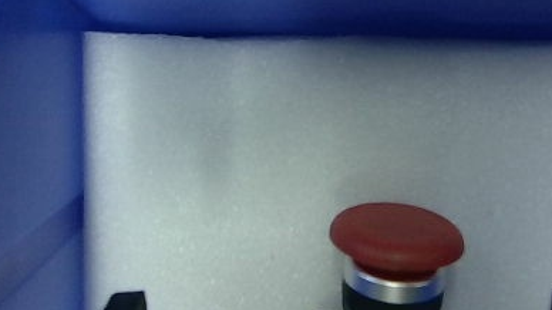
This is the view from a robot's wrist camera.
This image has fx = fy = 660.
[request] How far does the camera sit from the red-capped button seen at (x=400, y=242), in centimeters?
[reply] approximately 17.9 centimeters
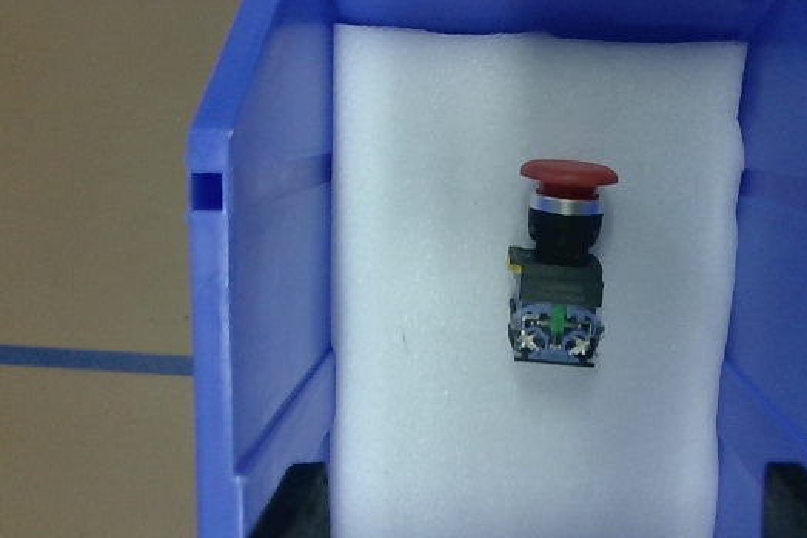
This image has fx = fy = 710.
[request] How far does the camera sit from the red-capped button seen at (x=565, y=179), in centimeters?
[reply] approximately 26.7 centimeters
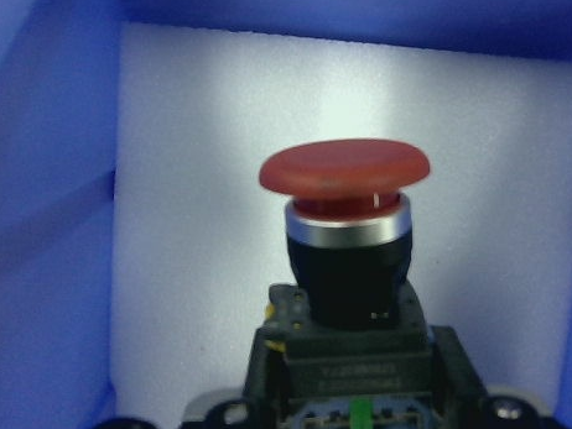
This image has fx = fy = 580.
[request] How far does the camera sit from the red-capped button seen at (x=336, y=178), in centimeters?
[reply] approximately 12.9 centimeters
